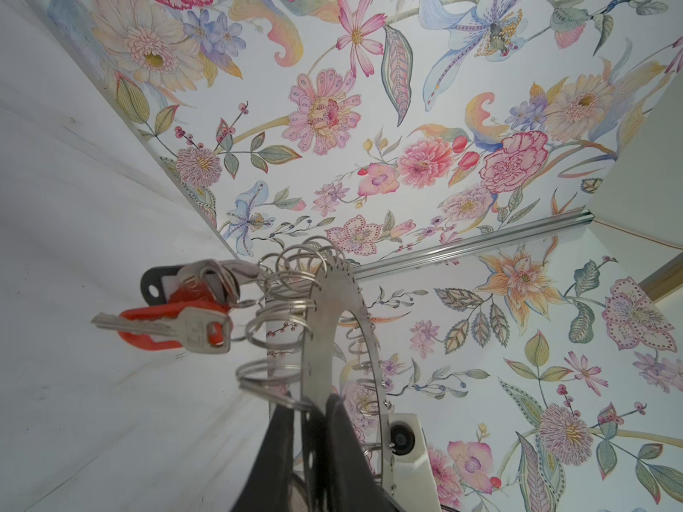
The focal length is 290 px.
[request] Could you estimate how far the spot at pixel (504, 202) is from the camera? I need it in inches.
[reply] 31.6 in.
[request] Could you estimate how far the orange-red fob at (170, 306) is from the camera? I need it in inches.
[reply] 4.8 in.
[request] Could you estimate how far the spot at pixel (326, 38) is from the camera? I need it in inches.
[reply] 16.6 in.
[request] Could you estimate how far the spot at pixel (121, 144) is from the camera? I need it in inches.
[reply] 14.4 in.
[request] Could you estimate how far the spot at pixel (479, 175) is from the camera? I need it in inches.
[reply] 27.9 in.
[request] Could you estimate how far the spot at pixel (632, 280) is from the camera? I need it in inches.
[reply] 31.7 in.
